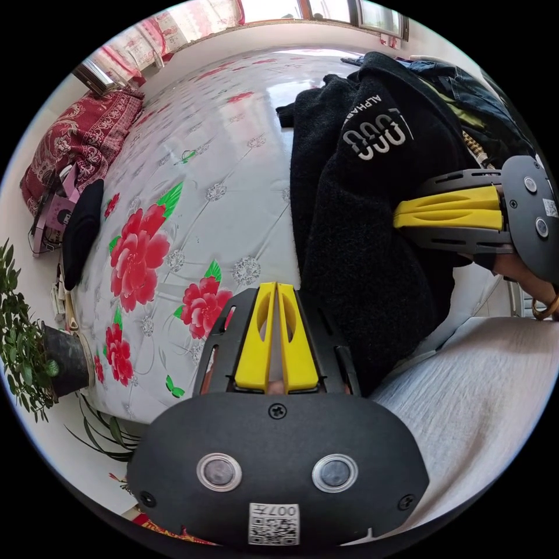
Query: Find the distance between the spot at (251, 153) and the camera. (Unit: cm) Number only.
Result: 22.3
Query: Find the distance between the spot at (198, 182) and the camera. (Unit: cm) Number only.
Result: 22.9
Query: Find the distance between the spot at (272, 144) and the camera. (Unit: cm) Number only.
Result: 22.0
